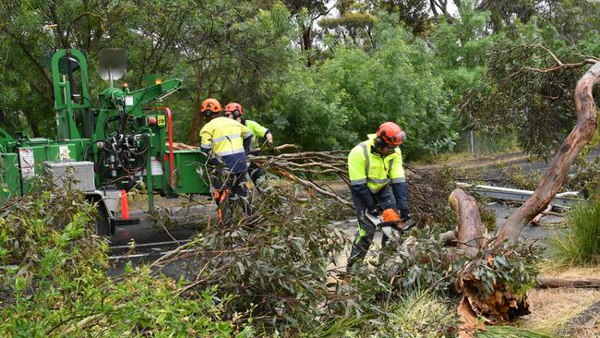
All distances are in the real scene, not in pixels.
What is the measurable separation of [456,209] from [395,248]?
162 centimetres

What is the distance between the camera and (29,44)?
12.0 m

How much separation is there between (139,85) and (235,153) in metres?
4.87

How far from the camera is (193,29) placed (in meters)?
13.5

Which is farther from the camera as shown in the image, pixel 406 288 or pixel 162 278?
pixel 406 288

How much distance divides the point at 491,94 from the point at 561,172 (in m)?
2.79

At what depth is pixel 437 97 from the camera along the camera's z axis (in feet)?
62.2

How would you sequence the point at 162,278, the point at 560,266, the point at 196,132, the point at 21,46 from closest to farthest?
the point at 162,278 → the point at 560,266 → the point at 21,46 → the point at 196,132

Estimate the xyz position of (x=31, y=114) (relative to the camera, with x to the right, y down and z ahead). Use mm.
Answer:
(-4948, -1013, 13125)

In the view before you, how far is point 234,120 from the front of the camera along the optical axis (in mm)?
9672

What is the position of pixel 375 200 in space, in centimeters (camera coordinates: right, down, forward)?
(80, 34, 753)

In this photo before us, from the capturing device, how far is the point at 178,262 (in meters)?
7.99

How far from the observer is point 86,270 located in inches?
183

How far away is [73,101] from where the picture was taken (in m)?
9.98

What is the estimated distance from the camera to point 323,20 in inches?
1282

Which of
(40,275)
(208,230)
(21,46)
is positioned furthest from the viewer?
(21,46)

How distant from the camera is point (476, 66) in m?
24.0

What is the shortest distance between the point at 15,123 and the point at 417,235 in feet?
31.5

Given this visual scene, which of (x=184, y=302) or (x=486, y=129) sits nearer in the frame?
(x=184, y=302)

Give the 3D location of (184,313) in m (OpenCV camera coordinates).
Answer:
(-0.61, 0.75, 3.71)

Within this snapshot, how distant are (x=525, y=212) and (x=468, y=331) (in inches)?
90.4

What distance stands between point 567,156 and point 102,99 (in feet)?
20.6

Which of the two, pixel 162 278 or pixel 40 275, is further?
pixel 162 278
